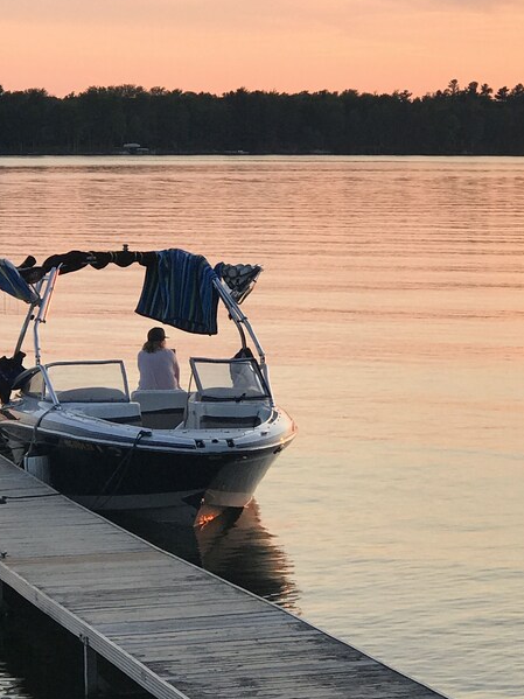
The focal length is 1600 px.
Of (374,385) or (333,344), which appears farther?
(333,344)

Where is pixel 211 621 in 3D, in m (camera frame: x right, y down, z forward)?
(-0.41, 2.20, 12.97)

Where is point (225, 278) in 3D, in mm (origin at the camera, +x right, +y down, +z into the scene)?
(-488, -961, 21608)

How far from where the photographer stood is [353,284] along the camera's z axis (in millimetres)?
54060

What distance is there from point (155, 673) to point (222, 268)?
1061 cm

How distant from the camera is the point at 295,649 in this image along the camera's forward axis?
12.3 meters

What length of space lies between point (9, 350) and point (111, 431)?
1792cm

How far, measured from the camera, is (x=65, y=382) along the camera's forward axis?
19.7 meters

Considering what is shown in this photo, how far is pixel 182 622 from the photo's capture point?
12.9 metres

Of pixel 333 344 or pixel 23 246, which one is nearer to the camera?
pixel 333 344

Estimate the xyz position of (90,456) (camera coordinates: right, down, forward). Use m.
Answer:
(-1.96, 1.23, 18.29)

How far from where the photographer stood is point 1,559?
49.2 feet

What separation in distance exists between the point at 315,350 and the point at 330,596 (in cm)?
1948

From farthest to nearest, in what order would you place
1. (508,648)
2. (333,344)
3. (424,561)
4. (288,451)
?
1. (333,344)
2. (288,451)
3. (424,561)
4. (508,648)

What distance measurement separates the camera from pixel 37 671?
47.0ft

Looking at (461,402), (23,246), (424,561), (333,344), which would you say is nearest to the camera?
(424,561)

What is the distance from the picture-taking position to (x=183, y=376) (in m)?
32.6

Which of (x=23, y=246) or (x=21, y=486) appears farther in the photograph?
(x=23, y=246)

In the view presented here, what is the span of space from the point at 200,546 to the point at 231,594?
5195mm

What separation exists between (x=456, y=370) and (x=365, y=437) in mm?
8704

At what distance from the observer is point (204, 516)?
1904cm

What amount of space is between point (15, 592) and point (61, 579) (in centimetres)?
220

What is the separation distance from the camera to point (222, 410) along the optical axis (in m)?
19.3
